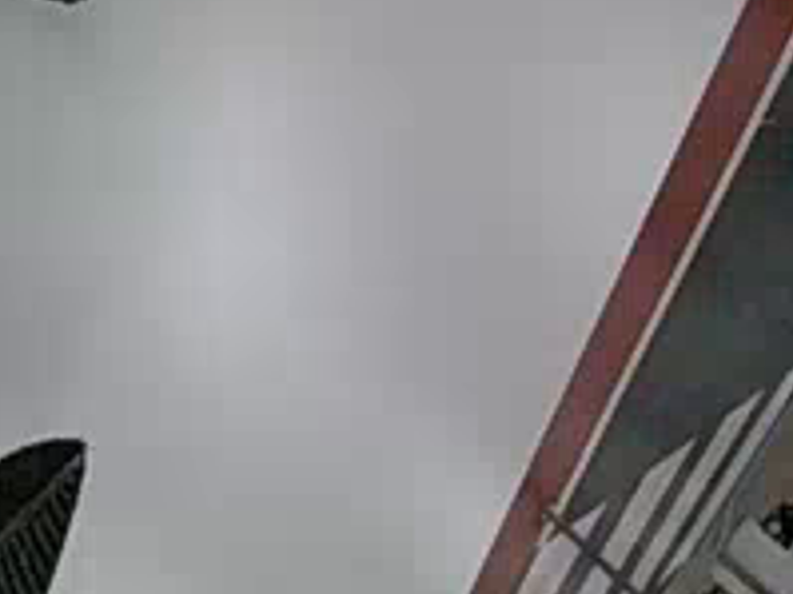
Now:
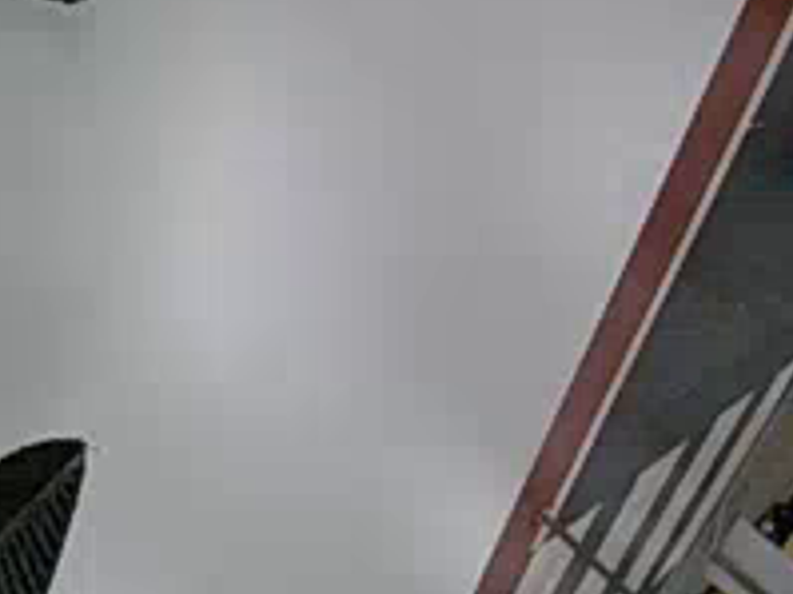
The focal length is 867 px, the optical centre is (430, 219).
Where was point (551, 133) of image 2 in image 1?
[553, 110]
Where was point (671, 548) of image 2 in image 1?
[676, 548]
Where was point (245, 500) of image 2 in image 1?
[227, 491]
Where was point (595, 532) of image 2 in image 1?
[600, 530]
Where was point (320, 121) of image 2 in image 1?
[302, 86]
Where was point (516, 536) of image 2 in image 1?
[515, 533]
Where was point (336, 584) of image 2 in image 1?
[327, 580]
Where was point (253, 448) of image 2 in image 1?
[234, 437]
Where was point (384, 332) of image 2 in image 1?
[375, 317]
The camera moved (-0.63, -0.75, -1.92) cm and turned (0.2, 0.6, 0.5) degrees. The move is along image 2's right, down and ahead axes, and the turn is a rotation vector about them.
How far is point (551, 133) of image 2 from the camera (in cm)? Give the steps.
Same point in image 1: (553, 110)
Lens distortion: small
Without the rotation = (553, 110) rotated by (-0.2, -0.6, -0.5) degrees = (543, 112)
Shift in y = 112 - 133 = -21 px
Pixels from centre = 112 - 219 = -107 px
Depth = (focal length * move down - pixels from centre * move ahead) / shift = (867 * (-0.75) - (-107) * (-1.92)) / (-21) = (-650.25 - 205.44) / (-21) = -855.69 / (-21) = 40.7 cm
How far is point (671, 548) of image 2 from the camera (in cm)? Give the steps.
Same point in image 1: (676, 548)
Lens distortion: small
Without the rotation = (676, 548) rotated by (-0.2, -0.6, -0.5) degrees = (669, 548)
Shift in x = 669 - 671 = -2 px, too small to triangulate
Depth by eye: about 571.8 cm
